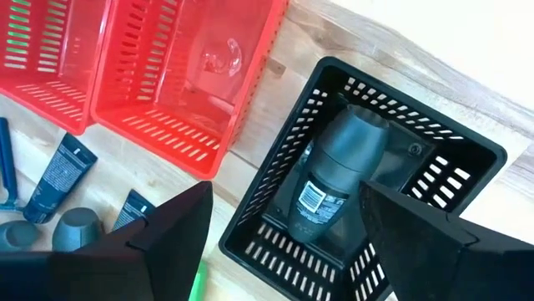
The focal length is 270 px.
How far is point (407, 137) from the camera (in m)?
0.200
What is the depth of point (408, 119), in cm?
17.8
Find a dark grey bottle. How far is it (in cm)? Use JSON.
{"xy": [347, 150], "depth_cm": 17.1}
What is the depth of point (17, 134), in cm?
31.7
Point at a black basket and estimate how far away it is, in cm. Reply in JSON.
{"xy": [312, 274], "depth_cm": 21.3}
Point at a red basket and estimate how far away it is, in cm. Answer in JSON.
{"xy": [186, 50], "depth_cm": 23.6}
